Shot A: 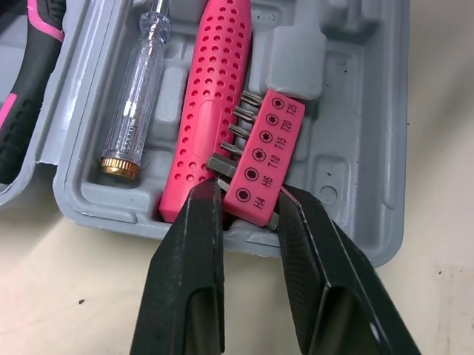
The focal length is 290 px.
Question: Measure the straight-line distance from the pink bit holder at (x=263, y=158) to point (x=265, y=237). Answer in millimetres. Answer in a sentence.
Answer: The real-world distance between the pink bit holder at (x=263, y=158) and point (x=265, y=237) is approximately 27 millimetres.

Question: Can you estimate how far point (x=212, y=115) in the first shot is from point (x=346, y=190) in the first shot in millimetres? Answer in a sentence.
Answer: The direct distance between point (x=346, y=190) in the first shot and point (x=212, y=115) in the first shot works out to 60 millimetres.

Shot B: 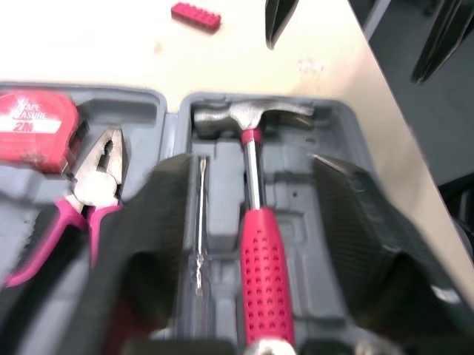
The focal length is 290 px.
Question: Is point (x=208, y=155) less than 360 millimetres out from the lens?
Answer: Yes

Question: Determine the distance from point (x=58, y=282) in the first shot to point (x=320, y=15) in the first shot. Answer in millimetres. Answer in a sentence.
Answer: The Euclidean distance from point (x=58, y=282) in the first shot to point (x=320, y=15) in the first shot measures 163 millimetres.

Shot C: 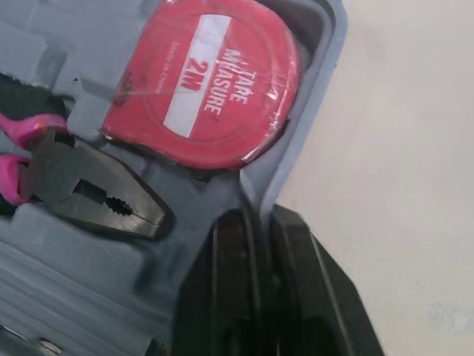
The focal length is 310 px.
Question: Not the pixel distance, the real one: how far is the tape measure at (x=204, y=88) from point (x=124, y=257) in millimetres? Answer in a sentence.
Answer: The real-world distance between the tape measure at (x=204, y=88) and point (x=124, y=257) is approximately 57 millimetres.

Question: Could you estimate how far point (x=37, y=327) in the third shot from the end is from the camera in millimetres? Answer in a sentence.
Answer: From the lens, point (x=37, y=327) in the third shot from the end is about 118 millimetres away.

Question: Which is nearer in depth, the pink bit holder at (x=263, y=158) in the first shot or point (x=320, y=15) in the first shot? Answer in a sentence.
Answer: Of the pink bit holder at (x=263, y=158) in the first shot and point (x=320, y=15) in the first shot, the camera is closer to the pink bit holder at (x=263, y=158) in the first shot.

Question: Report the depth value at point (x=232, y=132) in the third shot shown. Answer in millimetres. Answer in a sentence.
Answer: The camera sees point (x=232, y=132) in the third shot shown at a depth of 92 millimetres.

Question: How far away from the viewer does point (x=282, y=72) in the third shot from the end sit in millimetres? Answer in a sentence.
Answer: The camera sees point (x=282, y=72) in the third shot from the end at a depth of 114 millimetres.

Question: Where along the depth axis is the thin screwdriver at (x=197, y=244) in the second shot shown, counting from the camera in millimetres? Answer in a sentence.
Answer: In camera coordinates, the thin screwdriver at (x=197, y=244) in the second shot shown has a depth of 136 millimetres.

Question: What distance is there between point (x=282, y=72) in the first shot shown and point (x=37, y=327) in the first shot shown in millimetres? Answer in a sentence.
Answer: From point (x=282, y=72) in the first shot shown to point (x=37, y=327) in the first shot shown it is 145 millimetres.

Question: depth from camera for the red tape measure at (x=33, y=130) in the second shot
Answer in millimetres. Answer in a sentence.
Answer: The red tape measure at (x=33, y=130) in the second shot appears at a camera distance of 167 millimetres.

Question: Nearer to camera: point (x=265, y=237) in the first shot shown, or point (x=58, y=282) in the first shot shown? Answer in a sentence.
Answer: When point (x=265, y=237) in the first shot shown and point (x=58, y=282) in the first shot shown are compared by distance to the camera, the closer is point (x=265, y=237) in the first shot shown.

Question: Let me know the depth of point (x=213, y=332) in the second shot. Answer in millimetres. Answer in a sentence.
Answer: The distance between the lens and point (x=213, y=332) in the second shot is 124 millimetres.

